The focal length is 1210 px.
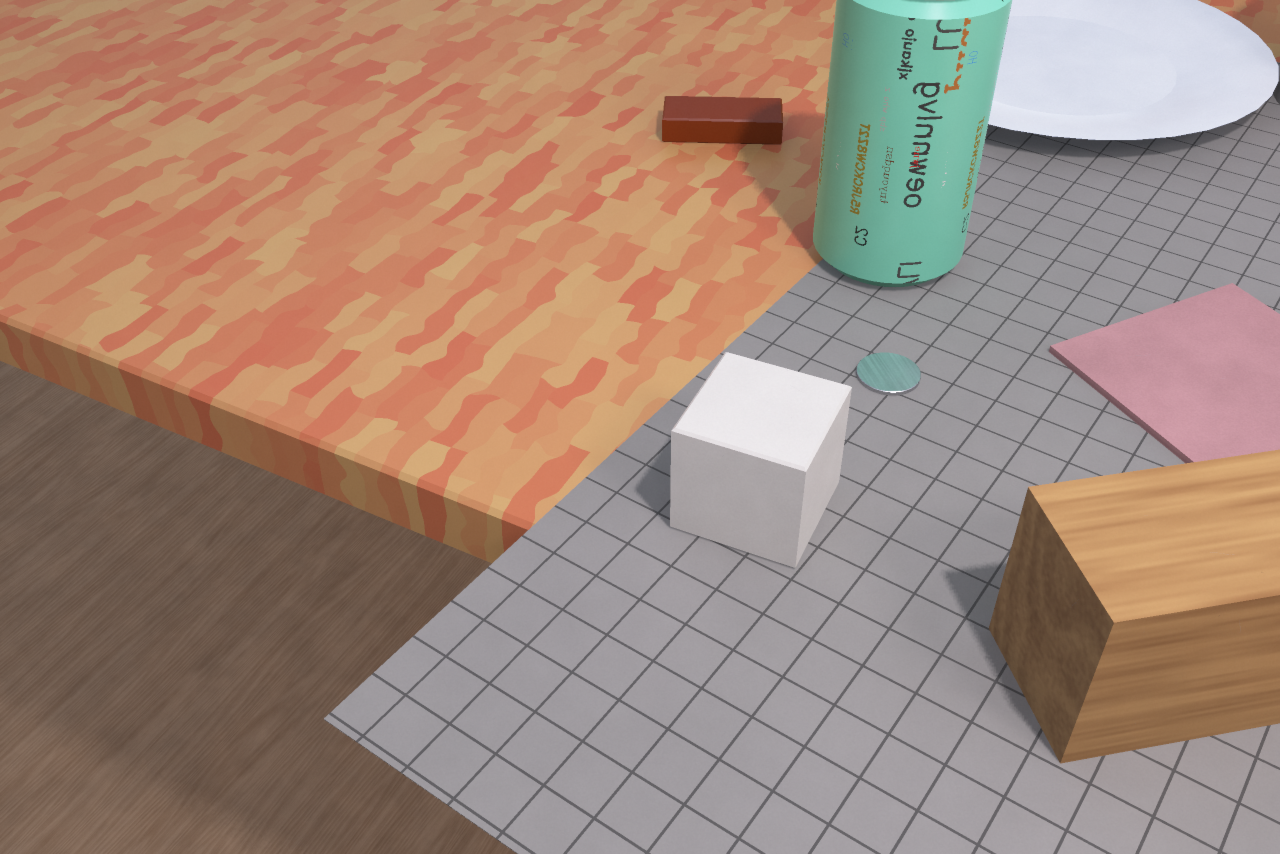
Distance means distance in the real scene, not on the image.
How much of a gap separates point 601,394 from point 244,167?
254mm

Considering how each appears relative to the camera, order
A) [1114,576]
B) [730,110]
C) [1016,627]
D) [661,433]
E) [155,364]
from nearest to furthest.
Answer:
[1114,576]
[1016,627]
[661,433]
[155,364]
[730,110]

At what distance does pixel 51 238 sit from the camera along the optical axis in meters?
0.553

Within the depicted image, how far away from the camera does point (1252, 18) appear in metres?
0.729

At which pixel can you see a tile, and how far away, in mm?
(1191, 373), 467 mm

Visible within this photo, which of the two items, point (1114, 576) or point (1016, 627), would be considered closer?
point (1114, 576)

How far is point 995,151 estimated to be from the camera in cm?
60.7

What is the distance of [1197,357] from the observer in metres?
0.474

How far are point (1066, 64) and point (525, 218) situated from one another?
0.326 meters

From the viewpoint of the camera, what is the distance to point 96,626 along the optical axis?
1.512 metres

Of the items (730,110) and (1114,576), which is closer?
(1114,576)

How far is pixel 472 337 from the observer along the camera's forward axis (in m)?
0.494

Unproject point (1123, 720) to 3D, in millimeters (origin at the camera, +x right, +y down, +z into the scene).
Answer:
(132, 80, 332)

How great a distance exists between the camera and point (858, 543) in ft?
1.328

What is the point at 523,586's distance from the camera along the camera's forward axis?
0.392 metres

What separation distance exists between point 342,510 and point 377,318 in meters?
1.207

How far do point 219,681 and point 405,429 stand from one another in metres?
1.120

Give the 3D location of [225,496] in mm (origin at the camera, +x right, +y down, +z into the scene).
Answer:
(-575, 96, 1685)

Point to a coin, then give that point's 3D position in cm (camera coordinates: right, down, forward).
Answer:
(888, 374), at (9.6, -2.0, 46.9)
